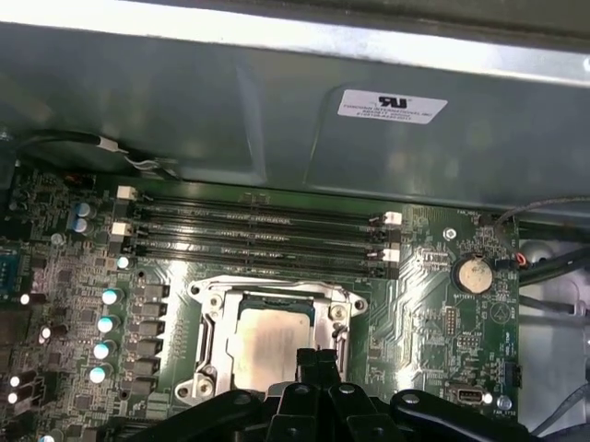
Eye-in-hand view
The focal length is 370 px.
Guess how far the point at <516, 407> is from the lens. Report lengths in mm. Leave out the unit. 206
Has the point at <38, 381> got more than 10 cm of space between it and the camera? Yes
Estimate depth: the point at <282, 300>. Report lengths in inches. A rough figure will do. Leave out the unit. 8
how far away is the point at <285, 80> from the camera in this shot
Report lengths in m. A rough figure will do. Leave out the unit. 0.10
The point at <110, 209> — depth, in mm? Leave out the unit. 212
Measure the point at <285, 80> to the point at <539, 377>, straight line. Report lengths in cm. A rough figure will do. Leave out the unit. 24
